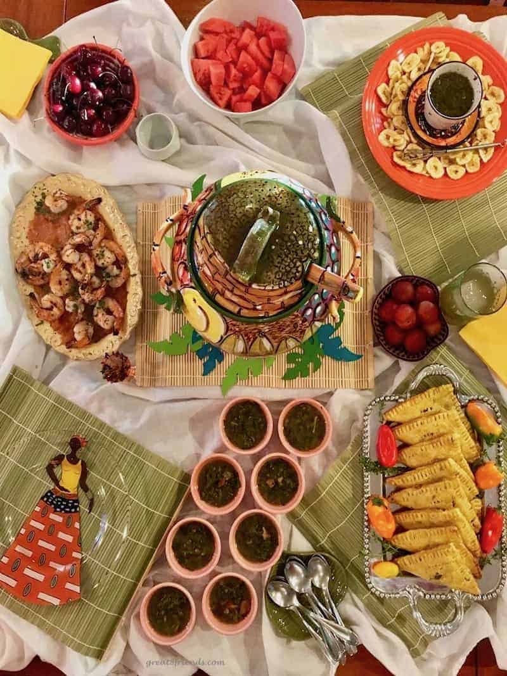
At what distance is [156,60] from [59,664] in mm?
1431

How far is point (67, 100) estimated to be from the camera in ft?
4.43

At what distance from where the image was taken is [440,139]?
51.8 inches

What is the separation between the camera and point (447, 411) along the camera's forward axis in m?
1.29

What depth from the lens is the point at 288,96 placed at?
4.81ft

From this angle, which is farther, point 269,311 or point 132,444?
point 132,444

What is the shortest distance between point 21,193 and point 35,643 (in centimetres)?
104

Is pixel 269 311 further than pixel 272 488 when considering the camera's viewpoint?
No

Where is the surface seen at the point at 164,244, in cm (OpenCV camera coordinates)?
(-21, -22, 136)

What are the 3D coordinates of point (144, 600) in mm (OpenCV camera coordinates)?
(-237, 572, 1265)

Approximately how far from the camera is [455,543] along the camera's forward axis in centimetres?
124

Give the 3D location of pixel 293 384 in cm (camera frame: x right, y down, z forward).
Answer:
(9, 11, 137)

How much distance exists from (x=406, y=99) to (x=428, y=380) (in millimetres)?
653

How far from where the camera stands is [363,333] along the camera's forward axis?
54.4 inches

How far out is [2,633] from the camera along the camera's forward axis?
129cm

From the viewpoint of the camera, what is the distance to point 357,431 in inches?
53.7

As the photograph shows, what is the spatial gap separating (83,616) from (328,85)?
1369 mm

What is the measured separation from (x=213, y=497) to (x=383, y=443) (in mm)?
400

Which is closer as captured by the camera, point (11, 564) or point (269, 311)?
point (269, 311)

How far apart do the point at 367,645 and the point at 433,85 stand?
49.5 inches

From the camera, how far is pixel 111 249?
52.7 inches
